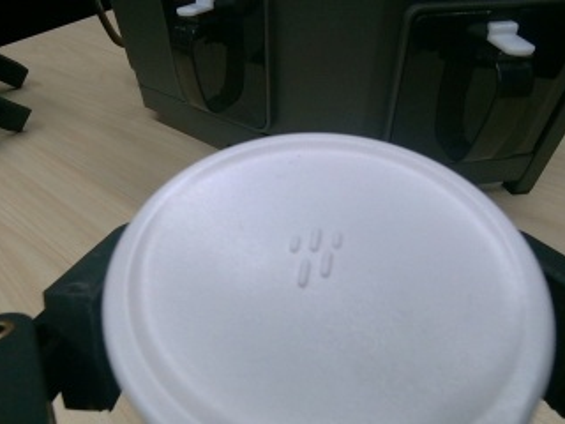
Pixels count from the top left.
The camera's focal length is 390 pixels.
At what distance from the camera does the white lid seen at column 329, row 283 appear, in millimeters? 66 mm
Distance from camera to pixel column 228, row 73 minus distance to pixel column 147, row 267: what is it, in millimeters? 151 mm
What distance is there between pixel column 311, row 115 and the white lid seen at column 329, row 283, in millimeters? 153 mm
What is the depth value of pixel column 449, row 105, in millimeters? 183 mm
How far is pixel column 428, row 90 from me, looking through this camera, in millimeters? 178 mm
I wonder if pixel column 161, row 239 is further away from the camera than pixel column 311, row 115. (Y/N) N
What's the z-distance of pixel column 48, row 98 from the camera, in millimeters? 364 mm
